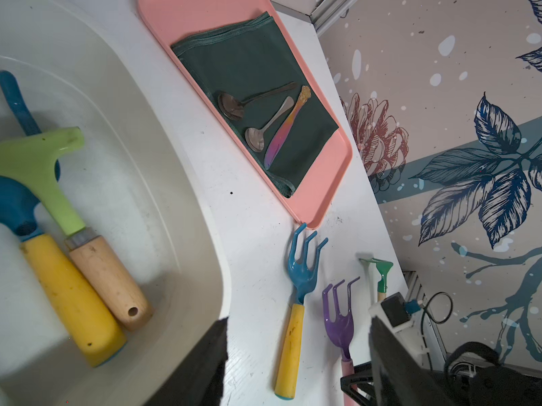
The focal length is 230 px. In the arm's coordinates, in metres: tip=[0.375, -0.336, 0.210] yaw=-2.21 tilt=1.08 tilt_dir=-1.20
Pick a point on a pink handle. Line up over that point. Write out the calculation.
Pink handle: pixel (346, 364)
Where the gripper would land: (163, 309)
Gap right in the image ≈ 0.256 m
Gap up in the image ≈ -0.079 m
Image right, in the arm's axes = (cos(yaw), sin(yaw)) = (cos(-2.21), sin(-2.21)) = (-0.597, -0.803)
Image up, in the arm's axes = (-sin(yaw), cos(yaw)) = (0.803, -0.597)
Move = gap right × image right + gap up × image up = 0.256 × (-0.597, -0.803) + (-0.079) × (0.803, -0.597) = (-0.216, -0.158) m
Target = tip + move = (0.375, -0.336) + (-0.216, -0.158) = (0.159, -0.494) m
Length of the move = √((-0.216)² + (-0.158)²) = 0.268 m
Already lined up (within 0.02 m)? 0.268 ≥ 0.02, so no
